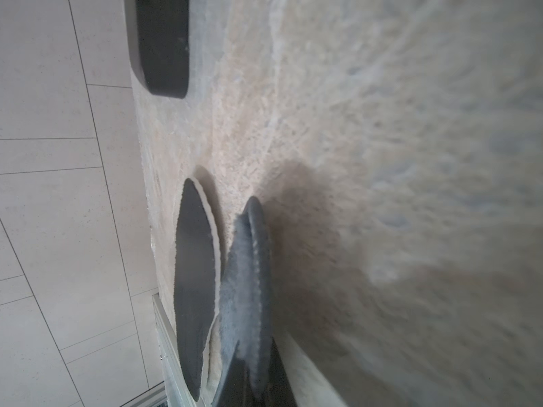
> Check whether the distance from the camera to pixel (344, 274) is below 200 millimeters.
yes
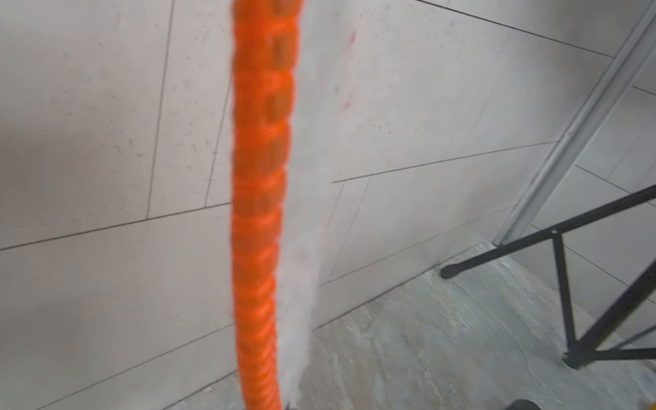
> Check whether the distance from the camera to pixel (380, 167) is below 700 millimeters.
yes
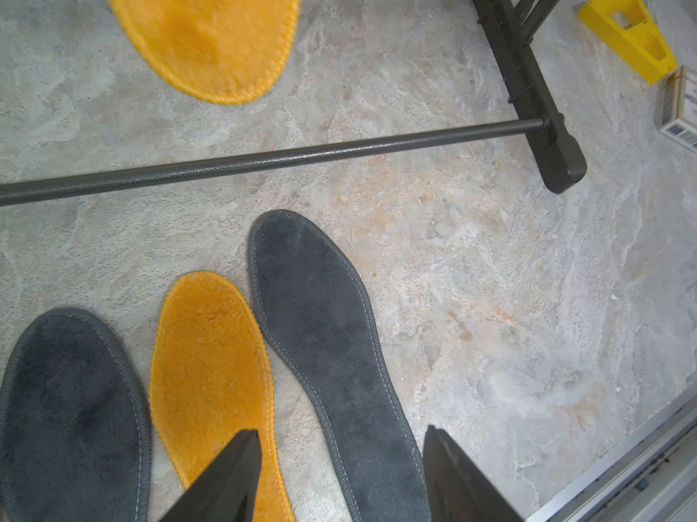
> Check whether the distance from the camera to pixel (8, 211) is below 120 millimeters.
no
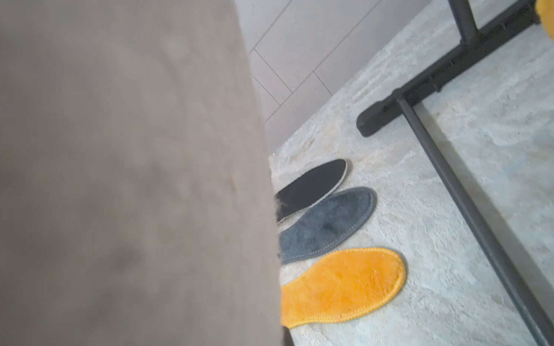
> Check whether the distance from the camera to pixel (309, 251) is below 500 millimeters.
yes
